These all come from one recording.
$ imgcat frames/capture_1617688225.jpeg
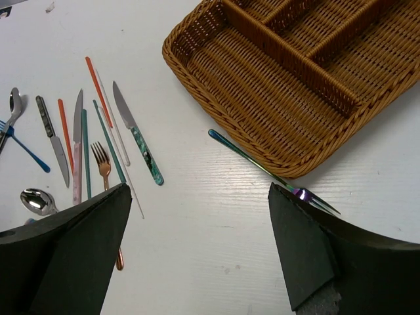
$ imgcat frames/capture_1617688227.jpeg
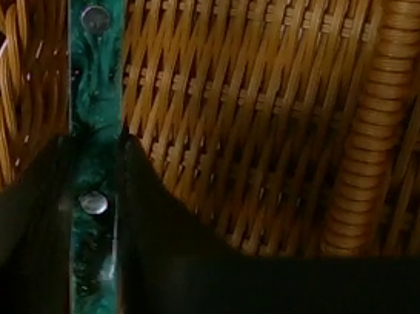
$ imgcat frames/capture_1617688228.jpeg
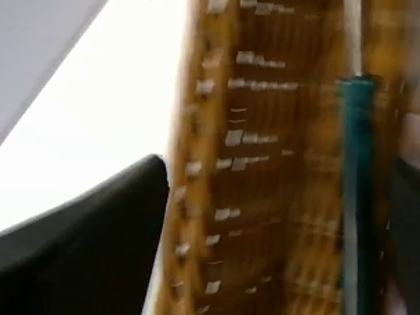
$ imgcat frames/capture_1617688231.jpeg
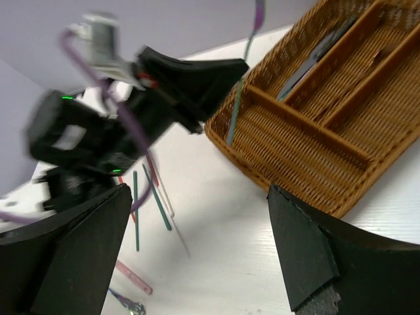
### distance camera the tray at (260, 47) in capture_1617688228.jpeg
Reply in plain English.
The depth of the tray at (260, 47) in capture_1617688228.jpeg is 7.0 inches.

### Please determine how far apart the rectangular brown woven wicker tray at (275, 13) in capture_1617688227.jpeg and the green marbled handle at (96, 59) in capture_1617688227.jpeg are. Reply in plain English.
Going straight from the rectangular brown woven wicker tray at (275, 13) in capture_1617688227.jpeg to the green marbled handle at (96, 59) in capture_1617688227.jpeg covers 3.0 inches.

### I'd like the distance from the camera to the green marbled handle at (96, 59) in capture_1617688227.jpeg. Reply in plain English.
From the lens, the green marbled handle at (96, 59) in capture_1617688227.jpeg is about 4.9 inches away.

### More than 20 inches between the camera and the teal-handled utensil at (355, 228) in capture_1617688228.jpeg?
nope

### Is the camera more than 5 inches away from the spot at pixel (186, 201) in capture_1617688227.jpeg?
yep

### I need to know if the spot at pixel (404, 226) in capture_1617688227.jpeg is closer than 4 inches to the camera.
nope

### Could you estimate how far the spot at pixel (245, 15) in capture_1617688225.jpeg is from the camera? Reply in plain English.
Seen from the camera, the spot at pixel (245, 15) in capture_1617688225.jpeg lies at a depth of 14.2 inches.

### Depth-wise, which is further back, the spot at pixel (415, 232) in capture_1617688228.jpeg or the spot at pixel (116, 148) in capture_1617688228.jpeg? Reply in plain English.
Comparing the spot at pixel (415, 232) in capture_1617688228.jpeg with the spot at pixel (116, 148) in capture_1617688228.jpeg, the object at greater depth is the spot at pixel (116, 148) in capture_1617688228.jpeg.

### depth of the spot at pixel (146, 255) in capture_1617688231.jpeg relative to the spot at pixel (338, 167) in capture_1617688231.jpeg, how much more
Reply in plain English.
Depth-wise, the spot at pixel (146, 255) in capture_1617688231.jpeg exceeds the spot at pixel (338, 167) in capture_1617688231.jpeg by 3.9 inches.

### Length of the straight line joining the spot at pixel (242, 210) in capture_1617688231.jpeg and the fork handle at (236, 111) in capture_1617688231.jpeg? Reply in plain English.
The distance from the spot at pixel (242, 210) in capture_1617688231.jpeg to the fork handle at (236, 111) in capture_1617688231.jpeg is 7.6 inches.

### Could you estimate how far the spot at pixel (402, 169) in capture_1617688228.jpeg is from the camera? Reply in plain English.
The distance between the camera and the spot at pixel (402, 169) in capture_1617688228.jpeg comes out to 5.2 inches.

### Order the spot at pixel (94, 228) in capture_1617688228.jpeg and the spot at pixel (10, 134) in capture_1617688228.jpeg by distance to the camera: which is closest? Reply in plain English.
Of the spot at pixel (94, 228) in capture_1617688228.jpeg and the spot at pixel (10, 134) in capture_1617688228.jpeg, the lower depth value goes to the spot at pixel (94, 228) in capture_1617688228.jpeg.

